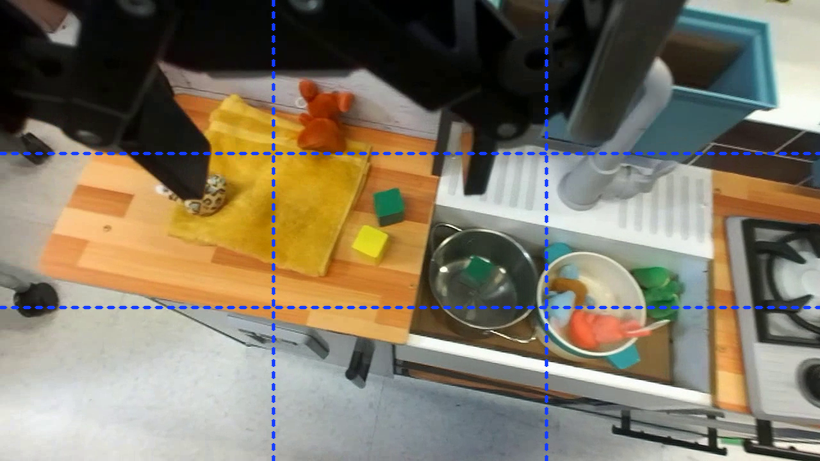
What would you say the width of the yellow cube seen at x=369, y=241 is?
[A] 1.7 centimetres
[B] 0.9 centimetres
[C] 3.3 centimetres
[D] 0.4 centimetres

[C]

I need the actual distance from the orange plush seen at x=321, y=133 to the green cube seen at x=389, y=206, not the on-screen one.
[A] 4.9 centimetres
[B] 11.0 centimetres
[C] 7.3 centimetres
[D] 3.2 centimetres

[B]

